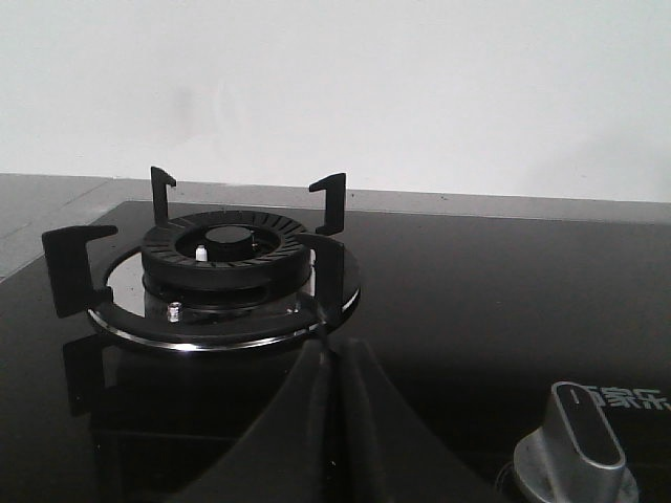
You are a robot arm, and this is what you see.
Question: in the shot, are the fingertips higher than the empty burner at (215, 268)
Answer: No

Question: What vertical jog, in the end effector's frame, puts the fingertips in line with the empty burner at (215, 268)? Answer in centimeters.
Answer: Down by 5.2 cm

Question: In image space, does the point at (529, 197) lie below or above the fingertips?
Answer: Above

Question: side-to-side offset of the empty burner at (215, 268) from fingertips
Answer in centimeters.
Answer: Left by 6.6 cm

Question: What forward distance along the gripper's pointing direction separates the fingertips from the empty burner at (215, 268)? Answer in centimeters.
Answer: 17.3 cm

